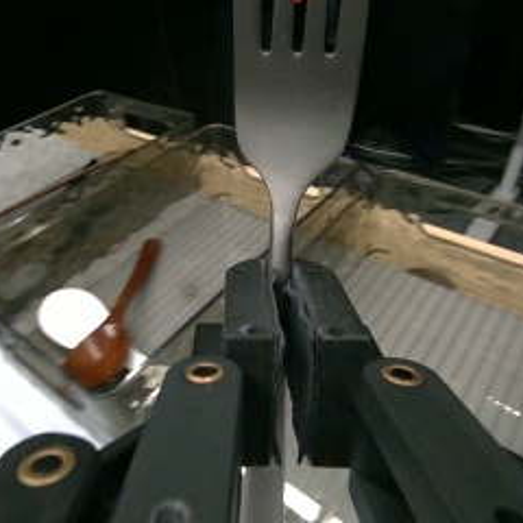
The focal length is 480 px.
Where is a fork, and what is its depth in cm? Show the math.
Pixel: (295, 81)
Opposite edges: (238, 141), (345, 141)
Apparent size = 345 - 238 = 107 px
Actual size ~ 2.1 cm
Distance from the camera = focal length * actual size / apparent size = 480 * 2.1 / 107 = 9.4 cm
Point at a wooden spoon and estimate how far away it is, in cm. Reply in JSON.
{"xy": [94, 360], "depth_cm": 30.0}
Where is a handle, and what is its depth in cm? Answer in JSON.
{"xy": [153, 245], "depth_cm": 41.8}
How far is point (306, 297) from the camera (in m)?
0.086
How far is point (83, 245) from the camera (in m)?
0.388
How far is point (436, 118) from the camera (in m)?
1.414
